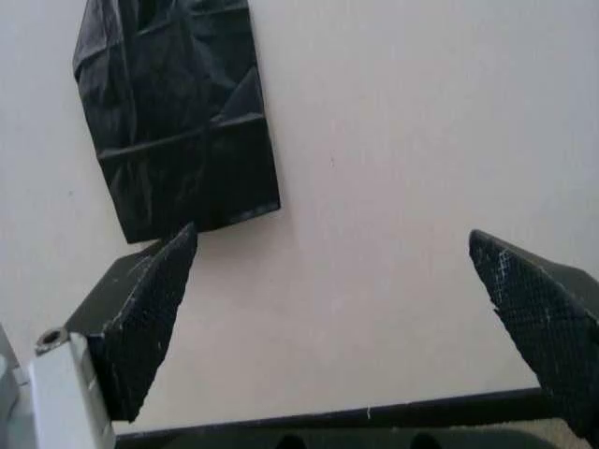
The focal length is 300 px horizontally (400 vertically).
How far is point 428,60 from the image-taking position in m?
0.449

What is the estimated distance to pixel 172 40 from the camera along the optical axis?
44.9 cm

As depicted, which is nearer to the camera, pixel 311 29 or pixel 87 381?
pixel 87 381

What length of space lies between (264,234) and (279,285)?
0.270ft

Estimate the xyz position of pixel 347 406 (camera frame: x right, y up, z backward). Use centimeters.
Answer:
(10.9, -28.4, -63.7)

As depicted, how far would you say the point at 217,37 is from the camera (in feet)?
1.478

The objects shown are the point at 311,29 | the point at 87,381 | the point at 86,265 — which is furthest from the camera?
the point at 86,265

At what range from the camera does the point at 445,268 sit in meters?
0.532

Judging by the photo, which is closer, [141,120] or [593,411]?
[593,411]

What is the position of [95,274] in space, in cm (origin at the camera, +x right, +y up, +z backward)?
(-41.1, -7.2, -61.6)

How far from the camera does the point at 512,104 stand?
451mm

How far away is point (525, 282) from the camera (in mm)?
89

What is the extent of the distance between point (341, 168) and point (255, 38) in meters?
0.205

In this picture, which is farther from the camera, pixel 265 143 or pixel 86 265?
pixel 86 265

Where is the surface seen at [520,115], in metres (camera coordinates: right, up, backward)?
(0.343, 0.128, -0.454)

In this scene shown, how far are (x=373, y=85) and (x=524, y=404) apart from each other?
551 mm

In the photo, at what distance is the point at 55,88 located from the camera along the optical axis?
0.524m

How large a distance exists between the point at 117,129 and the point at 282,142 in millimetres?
271

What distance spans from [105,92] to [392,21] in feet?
1.494

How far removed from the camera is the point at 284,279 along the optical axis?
1.885ft

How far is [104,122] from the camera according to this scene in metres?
0.496

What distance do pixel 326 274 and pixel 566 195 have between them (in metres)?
0.401

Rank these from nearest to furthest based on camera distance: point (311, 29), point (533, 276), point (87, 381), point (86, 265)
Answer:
1. point (87, 381)
2. point (533, 276)
3. point (311, 29)
4. point (86, 265)
